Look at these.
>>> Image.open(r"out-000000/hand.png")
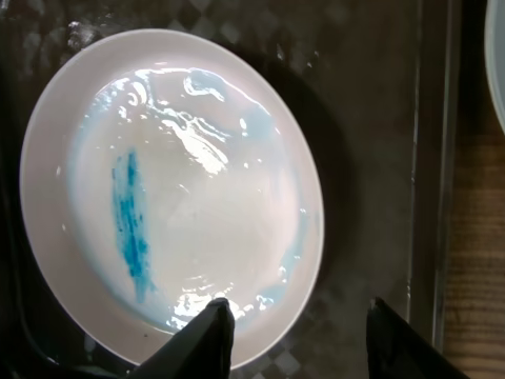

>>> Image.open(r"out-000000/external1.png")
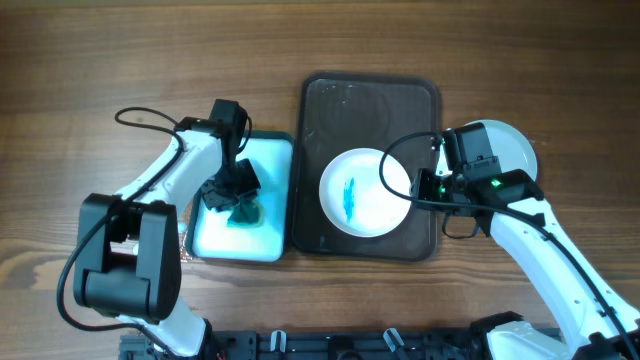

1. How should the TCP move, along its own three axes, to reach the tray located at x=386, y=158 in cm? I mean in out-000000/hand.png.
4.3 right / 1.5 up / 8.7 forward
